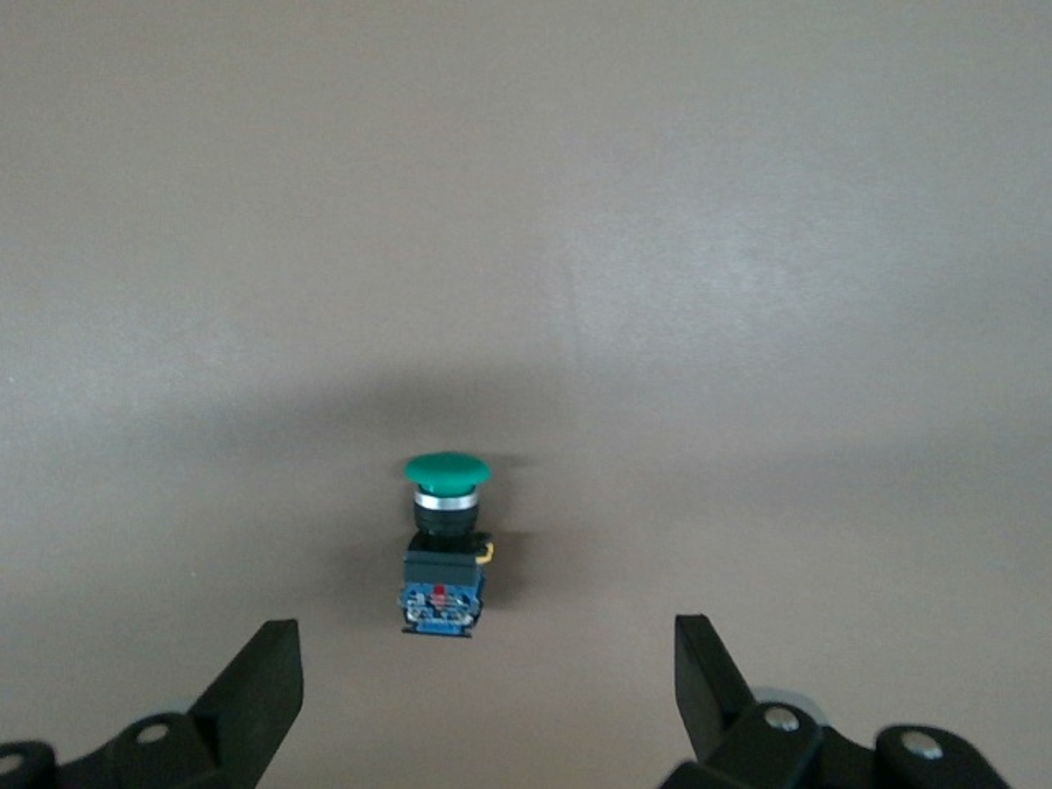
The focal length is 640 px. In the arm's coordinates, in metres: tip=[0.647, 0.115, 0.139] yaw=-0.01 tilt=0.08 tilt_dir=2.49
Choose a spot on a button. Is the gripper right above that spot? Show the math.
Button: at (444, 551)
Where the gripper would land: (522, 500)
Error right in the image ≈ -0.033 m
Error up in the image ≈ -0.016 m
Image right, in the arm's axes = (cos(yaw), sin(yaw)) = (cos(-0.01), sin(-0.01)) = (1.000, -0.010)
Image up, in the arm's axes = (-sin(yaw), cos(yaw)) = (0.010, 1.000)
Move = error right * image right + error up * image up = -0.033 * (1.000, -0.010) + (-0.016) * (0.010, 1.000) = (-0.033, -0.016) m
New position = tip + move = (0.647, 0.115) + (-0.033, -0.016) = (0.614, 0.099) m
Distance to move = sqrt((-0.033)^2 + (-0.016)^2) = 0.037 m
Lined up (within 0.02 m)? 0.037 >= 0.02, so no
